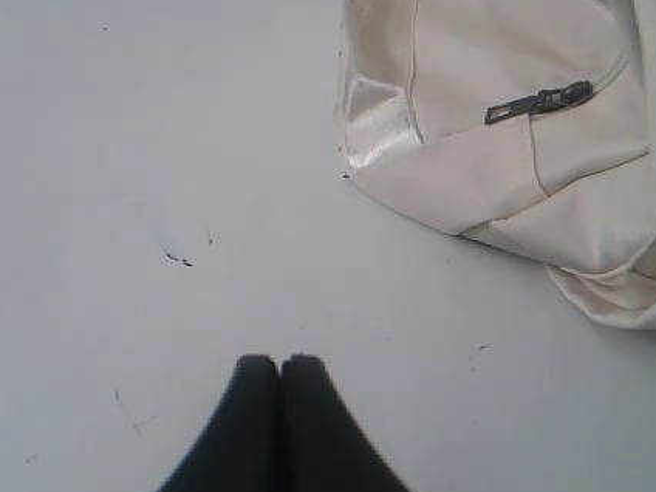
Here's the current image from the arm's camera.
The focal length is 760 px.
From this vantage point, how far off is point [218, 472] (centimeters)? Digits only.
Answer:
8.3
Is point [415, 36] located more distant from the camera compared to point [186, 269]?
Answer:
yep
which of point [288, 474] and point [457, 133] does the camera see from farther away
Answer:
point [457, 133]
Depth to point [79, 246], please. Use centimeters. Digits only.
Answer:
32.8
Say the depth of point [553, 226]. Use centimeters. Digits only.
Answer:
28.6
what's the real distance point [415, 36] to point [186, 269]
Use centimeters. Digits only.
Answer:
16.5
